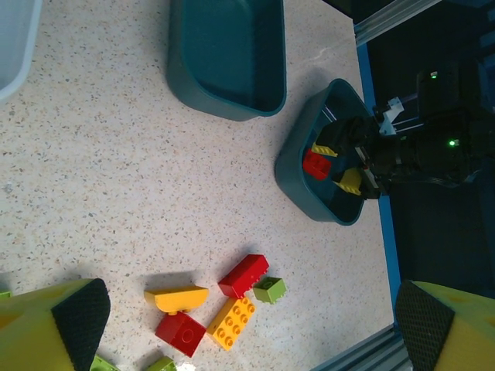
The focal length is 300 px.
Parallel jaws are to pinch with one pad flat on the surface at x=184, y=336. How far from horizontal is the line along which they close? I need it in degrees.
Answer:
~88°
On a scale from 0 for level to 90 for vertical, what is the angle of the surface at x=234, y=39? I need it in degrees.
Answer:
~1°
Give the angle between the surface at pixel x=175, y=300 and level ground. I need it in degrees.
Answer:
~1°
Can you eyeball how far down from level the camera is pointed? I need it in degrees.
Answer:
~50°
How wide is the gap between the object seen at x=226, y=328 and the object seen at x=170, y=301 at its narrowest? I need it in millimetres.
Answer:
~42 mm
